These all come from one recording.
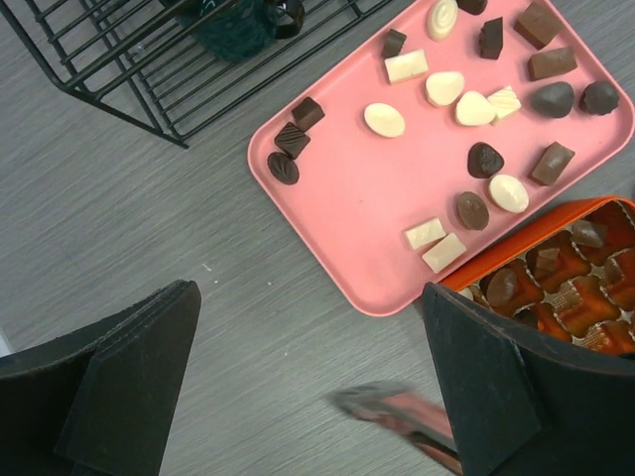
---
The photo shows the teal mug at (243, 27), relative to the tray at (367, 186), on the left.
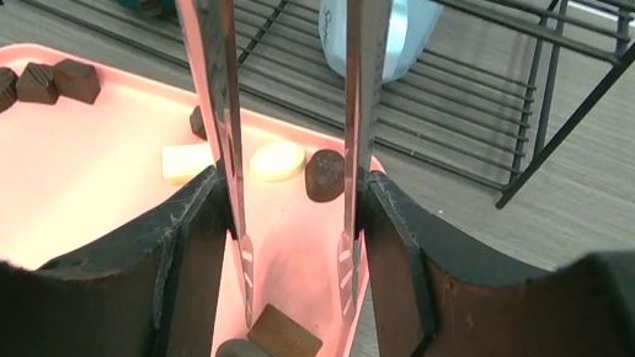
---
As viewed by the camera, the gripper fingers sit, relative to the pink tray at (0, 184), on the right.
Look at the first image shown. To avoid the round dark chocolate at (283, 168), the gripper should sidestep right.
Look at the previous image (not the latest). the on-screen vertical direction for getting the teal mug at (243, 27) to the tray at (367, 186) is down
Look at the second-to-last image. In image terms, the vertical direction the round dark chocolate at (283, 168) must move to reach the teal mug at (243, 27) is up.
